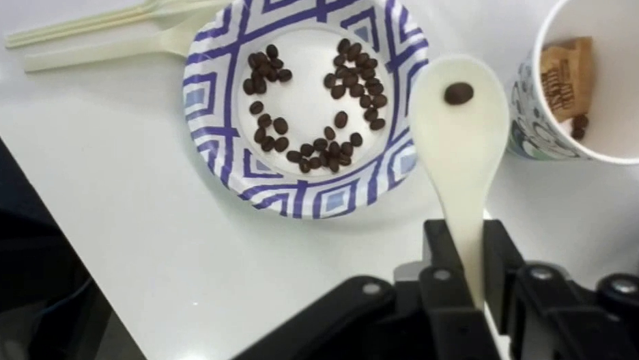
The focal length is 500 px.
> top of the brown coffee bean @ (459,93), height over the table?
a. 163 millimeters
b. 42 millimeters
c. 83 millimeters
a
